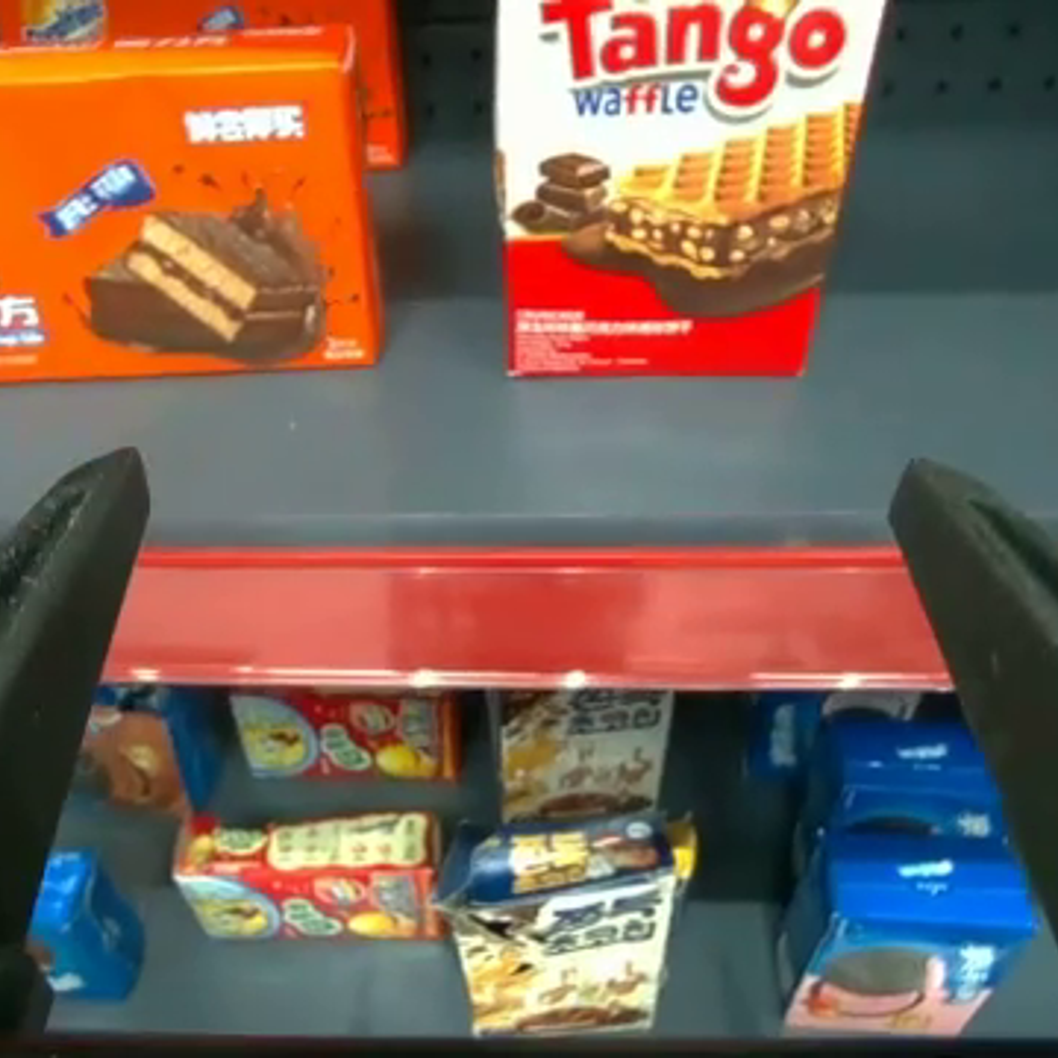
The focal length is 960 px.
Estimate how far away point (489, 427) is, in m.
0.301
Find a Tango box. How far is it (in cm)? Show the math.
Position in the image: (665, 177)
Endpoints: (498, 189), (844, 189)
Apparent span = 844 - 498 = 346 px
Physical span ~ 10.0 cm
Depth = focal length * physical span / apparent span = 960 * 10.0 / 346 = 27.7 cm
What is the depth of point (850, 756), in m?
0.527
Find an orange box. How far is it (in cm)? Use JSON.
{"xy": [77, 207], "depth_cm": 29.5}
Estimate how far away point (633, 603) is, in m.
0.271
